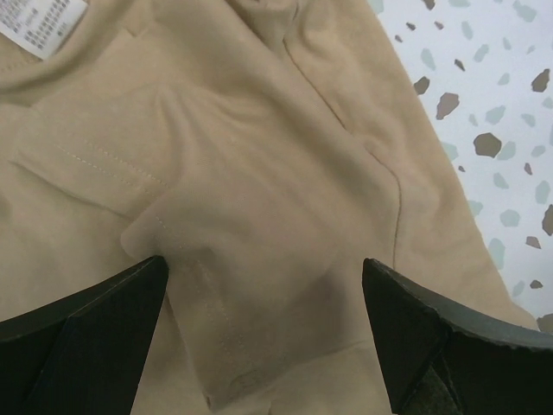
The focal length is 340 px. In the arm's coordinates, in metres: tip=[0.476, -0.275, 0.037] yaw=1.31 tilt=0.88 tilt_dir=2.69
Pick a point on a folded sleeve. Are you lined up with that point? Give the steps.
Folded sleeve: at (260, 260)
Spot straight below the gripper: (257, 260)
Gap right in the image ≈ 0.002 m
Gap up in the image ≈ 0.001 m
Image right, in the arm's axes = (cos(yaw), sin(yaw)) = (cos(1.31), sin(1.31)) = (0.258, 0.966)
Image up, in the arm's axes = (-sin(yaw), cos(yaw)) = (-0.966, 0.258)
Move = gap right × image right + gap up × image up = 0.002 × (0.258, 0.966) + 0.001 × (-0.966, 0.258) = (0.000, 0.002) m
Goal = tip + move = (0.476, -0.275) + (0.000, 0.002) = (0.476, -0.273) m
Distance to move = √(0.000² + 0.002²) = 0.002 m
Lined up (within 0.02 m)? 0.002 < 0.02, so yes
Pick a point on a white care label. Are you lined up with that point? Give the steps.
White care label: at (47, 21)
Spot straight below the gripper: (257, 260)
Gap right in the image ≈ -0.093 m
Gap up in the image ≈ 0.108 m
Image right, in the arm's axes = (cos(yaw), sin(yaw)) = (cos(1.31), sin(1.31)) = (0.258, 0.966)
Image up, in the arm's axes = (-sin(yaw), cos(yaw)) = (-0.966, 0.258)
Move = gap right × image right + gap up × image up = -0.093 × (0.258, 0.966) + 0.108 × (-0.966, 0.258) = (-0.128, -0.062) m
Goal = tip + move = (0.476, -0.275) + (-0.128, -0.062) = (0.348, -0.337) m
Distance to move = √((-0.128)² + (-0.062)²) = 0.142 m
Lined up (within 0.02 m)? 0.142 ≥ 0.02, so no
